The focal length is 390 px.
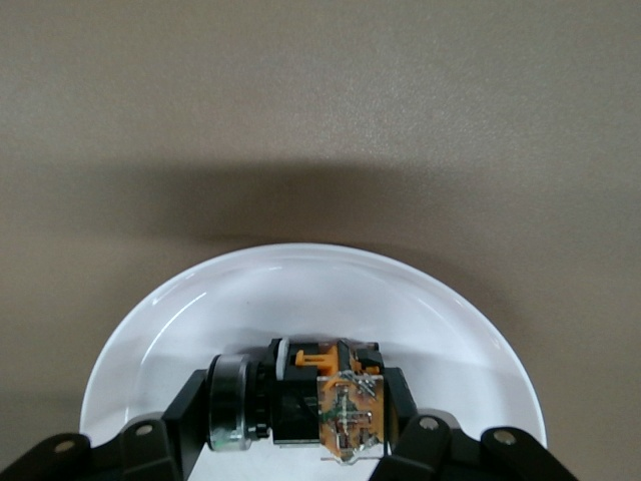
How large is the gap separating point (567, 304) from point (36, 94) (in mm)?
226

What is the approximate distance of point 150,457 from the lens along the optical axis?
94 mm

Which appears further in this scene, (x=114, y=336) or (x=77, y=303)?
(x=77, y=303)

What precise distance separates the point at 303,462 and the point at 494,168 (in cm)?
14.8

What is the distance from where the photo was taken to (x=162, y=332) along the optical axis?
0.156 meters

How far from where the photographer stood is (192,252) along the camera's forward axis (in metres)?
0.159

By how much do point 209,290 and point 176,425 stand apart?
50 mm

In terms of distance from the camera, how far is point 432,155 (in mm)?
147

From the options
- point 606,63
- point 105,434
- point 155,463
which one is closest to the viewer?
point 155,463

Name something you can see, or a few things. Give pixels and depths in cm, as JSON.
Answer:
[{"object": "orange switch", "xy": [326, 396], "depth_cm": 13.8}, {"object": "white plate", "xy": [300, 291], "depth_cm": 15.3}]

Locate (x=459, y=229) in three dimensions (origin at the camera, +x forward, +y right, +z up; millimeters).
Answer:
(152, 54, 5)

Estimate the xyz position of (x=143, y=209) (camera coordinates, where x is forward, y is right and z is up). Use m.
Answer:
(0.156, -0.073, 0.013)

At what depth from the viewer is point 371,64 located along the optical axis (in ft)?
0.465

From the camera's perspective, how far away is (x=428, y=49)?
0.140 m

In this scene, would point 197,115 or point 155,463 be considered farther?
point 197,115

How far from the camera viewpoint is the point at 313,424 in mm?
138

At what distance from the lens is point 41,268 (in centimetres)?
16.3

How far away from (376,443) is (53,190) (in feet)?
0.527
